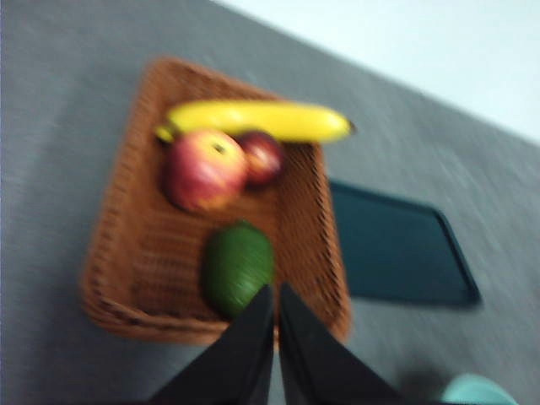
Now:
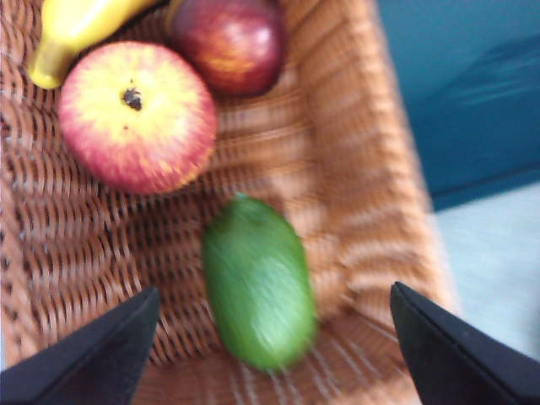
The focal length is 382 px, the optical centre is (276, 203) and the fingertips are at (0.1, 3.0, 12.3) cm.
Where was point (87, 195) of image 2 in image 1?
[155, 192]
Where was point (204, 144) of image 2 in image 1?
[236, 185]
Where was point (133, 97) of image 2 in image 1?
[219, 147]
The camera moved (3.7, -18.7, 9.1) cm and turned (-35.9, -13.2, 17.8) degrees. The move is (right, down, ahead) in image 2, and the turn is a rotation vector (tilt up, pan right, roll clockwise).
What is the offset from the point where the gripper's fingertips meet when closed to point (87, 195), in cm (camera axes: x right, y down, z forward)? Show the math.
In image 1: (155, 192)
Lens distortion: small
With the camera's turn undone = (155, 192) rotated by (35.9, 13.2, -17.8) degrees = (194, -43)
Disparity in y = -43 - 195 = -238 px
Pixels from centre = -43 - 203 = -246 px
Depth = (focal length × move down - pixels from centre × move ahead) / disparity = (382 × (-18.7) - (-246) × 9.1) / (-238) = (-7143.4 - (-2238.6)) / (-238) = -4904.8 / (-238) = 20.6 cm
Right of the camera = (x - centre x) × depth / focal length = (87 - 276) × 20.6 / 382 = -10.2 cm
Down from the camera = (y - centre y) × depth / focal length = (195 - 203) × 20.6 / 382 = -0.4 cm
Offset = (right, down, depth) - fingertips = (-10.2, -0.4, 20.6) - (0.1, 3.0, 12.3) = (-10.3, -3.4, 8.3) cm
Would the fingertips close on that exact spot? no
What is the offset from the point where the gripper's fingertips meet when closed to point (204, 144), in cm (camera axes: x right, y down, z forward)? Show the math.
In image 1: (236, 185)
Lens distortion: small
With the camera's turn undone = (236, 185) rotated by (35.9, 13.2, -17.8) degrees = (278, -95)
Disparity in y = -95 - 144 = -239 px
Pixels from centre = -95 - 203 = -298 px
Depth = (focal length × move down - pixels from centre × move ahead) / disparity = (382 × (-18.7) - (-298) × 9.1) / (-239) = (-7143.4 - (-2711.8)) / (-239) = -4431.6 / (-239) = 18.5 cm
Right of the camera = (x - centre x) × depth / focal length = (204 - 276) × 18.5 / 382 = -3.5 cm
Down from the camera = (y - centre y) × depth / focal length = (144 - 203) × 18.5 / 382 = -2.9 cm
Offset = (right, down, depth) - fingertips = (-3.5, -2.9, 18.5) - (0.1, 3.0, 12.3) = (-3.6, -5.9, 6.2) cm
Would the fingertips close on that exact spot? no
